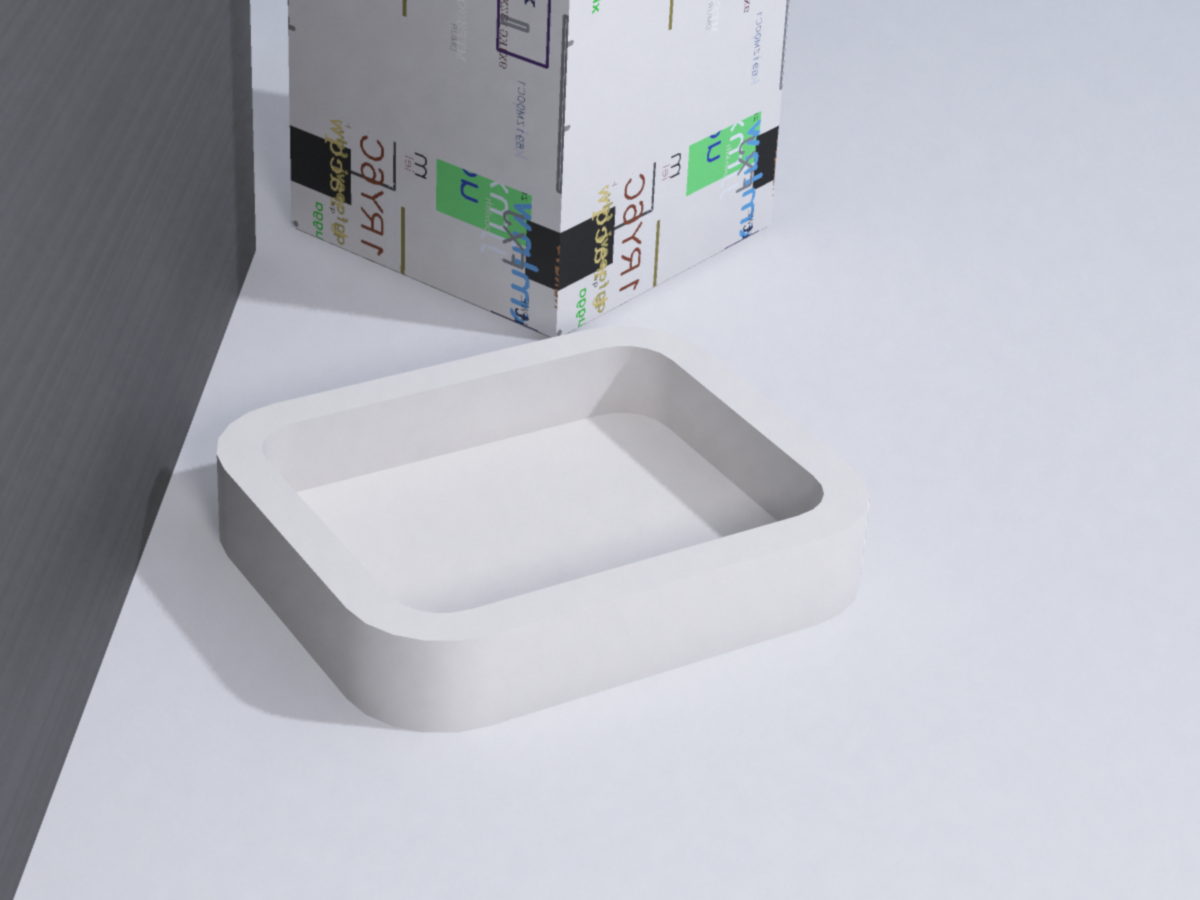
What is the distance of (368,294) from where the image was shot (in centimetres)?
52.2

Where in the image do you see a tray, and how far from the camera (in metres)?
(535, 514), 0.449 metres

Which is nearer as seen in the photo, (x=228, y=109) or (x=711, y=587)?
(x=711, y=587)

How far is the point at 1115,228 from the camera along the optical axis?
1.845 feet

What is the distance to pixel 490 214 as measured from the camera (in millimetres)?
506

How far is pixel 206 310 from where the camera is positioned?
48.4 cm

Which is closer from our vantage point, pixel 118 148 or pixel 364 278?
pixel 118 148

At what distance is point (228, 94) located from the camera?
1.615 ft

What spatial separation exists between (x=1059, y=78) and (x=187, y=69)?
0.254m

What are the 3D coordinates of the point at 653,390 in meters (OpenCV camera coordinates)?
(0.009, -0.011, 0.476)

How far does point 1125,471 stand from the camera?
1.561 ft

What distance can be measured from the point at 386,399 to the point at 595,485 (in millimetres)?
38

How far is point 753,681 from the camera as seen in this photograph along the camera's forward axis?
1.364 feet

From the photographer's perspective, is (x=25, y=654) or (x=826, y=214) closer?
(x=25, y=654)

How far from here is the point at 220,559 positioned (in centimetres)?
43.9

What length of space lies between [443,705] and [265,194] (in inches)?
7.48

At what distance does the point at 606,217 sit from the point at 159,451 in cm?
10.4

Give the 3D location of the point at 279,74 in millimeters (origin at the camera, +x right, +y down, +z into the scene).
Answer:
(-73, -86, 614)
